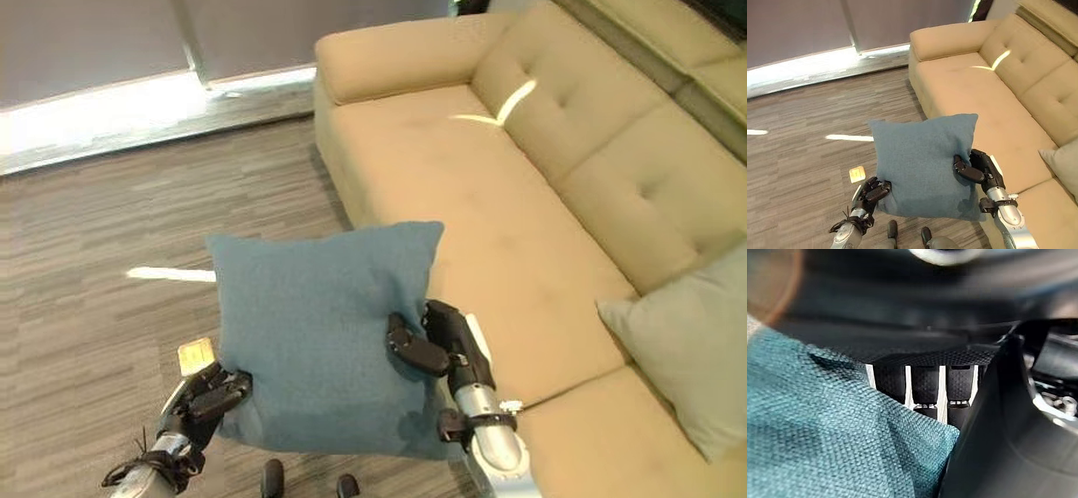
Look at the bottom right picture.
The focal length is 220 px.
Camera distance of point 982,462?
63 mm
how far between point 982,462 and point 767,332
109 mm
What is the distance between the camera and point 809,474?
82 mm
What's the camera's distance to point 993,453?
60 mm
I want the one farther from the camera, point 767,332 or point 1001,271.
point 767,332
Tell me if point 1035,272 is nearer to the camera than 100 mm. Answer yes or no.
yes
In three-dimensional space, how far apart are point 1001,271 and point 965,467?
58 mm
